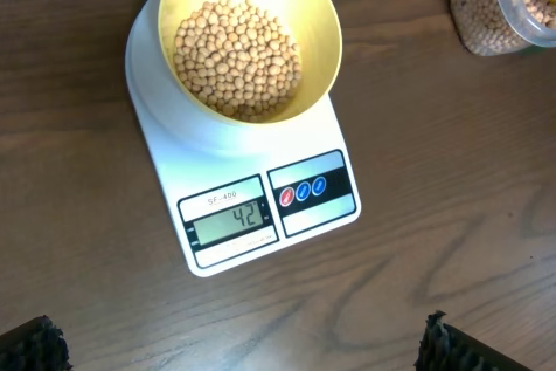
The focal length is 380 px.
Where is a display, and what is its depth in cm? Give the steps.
Position in the image: (235, 220)
Opposite edges: (198, 233), (260, 211)
Apparent size = sqrt((260 - 198)^2 + (233 - 211)^2) = 66 px
Actual size ≈ 5.0 cm
Distance from the camera = focal length * actual size / apparent size = 380 * 5.0 / 66 = 28.8 cm
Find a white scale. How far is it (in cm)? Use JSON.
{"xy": [258, 183], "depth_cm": 29.4}
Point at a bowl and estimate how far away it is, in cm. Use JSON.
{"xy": [307, 21], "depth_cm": 26.8}
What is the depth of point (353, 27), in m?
0.35
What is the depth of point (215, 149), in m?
0.27
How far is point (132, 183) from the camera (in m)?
0.29
